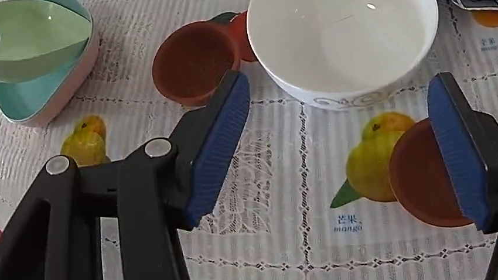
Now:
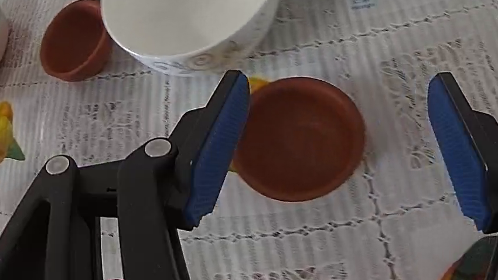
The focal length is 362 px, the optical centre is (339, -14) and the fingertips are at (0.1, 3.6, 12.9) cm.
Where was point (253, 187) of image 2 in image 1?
[412, 214]
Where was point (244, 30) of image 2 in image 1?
[409, 70]
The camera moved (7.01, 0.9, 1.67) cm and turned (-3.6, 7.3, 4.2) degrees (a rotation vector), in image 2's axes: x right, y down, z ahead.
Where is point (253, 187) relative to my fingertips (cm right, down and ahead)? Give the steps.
Match in image 1: (412, 214)
Lens distortion: too large to triangulate
Depth by eye ≈ 15.5 cm
Right of the camera ≈ -4.2 cm
Down from the camera ≈ 9.9 cm
Offset = (right, down, depth) − fingertips = (-4.2, 9.9, 15.5) − (0.1, 3.6, 12.9) = (-4.3, 6.3, 2.6) cm
Would the fingertips close on that exact spot? no
